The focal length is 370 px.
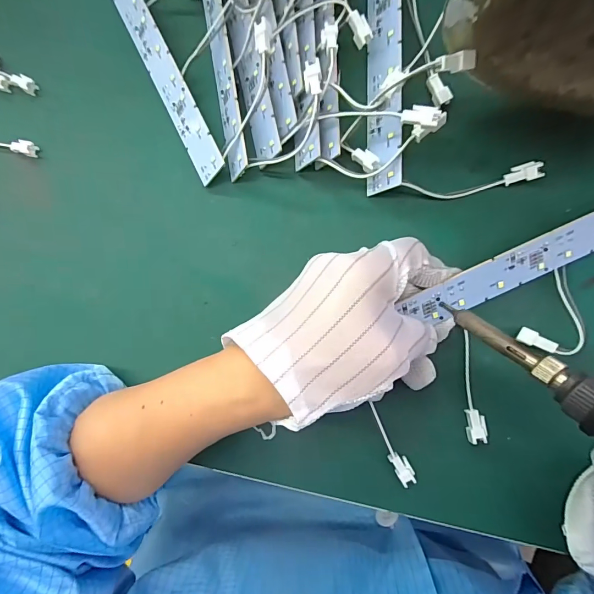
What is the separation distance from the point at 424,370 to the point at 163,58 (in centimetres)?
26.5

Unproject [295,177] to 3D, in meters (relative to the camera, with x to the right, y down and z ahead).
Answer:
(-0.004, -0.080, 0.254)

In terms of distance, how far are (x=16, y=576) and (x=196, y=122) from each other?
11.05 inches

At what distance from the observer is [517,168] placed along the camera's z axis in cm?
23.8

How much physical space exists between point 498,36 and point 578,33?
0.162 feet

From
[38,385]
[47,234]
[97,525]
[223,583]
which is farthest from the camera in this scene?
[47,234]

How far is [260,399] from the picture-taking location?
0.553 ft

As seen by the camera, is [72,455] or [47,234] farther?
[47,234]

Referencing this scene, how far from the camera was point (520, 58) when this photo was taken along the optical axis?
222 millimetres

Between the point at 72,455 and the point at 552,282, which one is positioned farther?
the point at 552,282

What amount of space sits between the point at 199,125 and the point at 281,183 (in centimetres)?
6.7

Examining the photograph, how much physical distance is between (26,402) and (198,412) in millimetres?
99

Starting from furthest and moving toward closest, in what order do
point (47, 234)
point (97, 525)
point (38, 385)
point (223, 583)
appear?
point (47, 234) > point (223, 583) > point (38, 385) > point (97, 525)

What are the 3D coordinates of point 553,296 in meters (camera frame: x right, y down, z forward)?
(0.148, 0.000, 0.236)

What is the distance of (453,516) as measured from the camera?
0.218 m

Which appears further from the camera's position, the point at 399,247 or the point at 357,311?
the point at 399,247

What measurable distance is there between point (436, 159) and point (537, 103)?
59mm

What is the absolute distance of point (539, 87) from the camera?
9.18 inches

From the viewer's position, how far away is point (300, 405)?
161 mm

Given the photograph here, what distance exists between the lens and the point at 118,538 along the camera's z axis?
175mm

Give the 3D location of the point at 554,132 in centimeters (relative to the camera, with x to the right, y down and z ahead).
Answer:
(15.2, -9.8, 24.6)

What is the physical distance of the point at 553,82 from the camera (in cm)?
23.2

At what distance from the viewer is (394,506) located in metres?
0.225
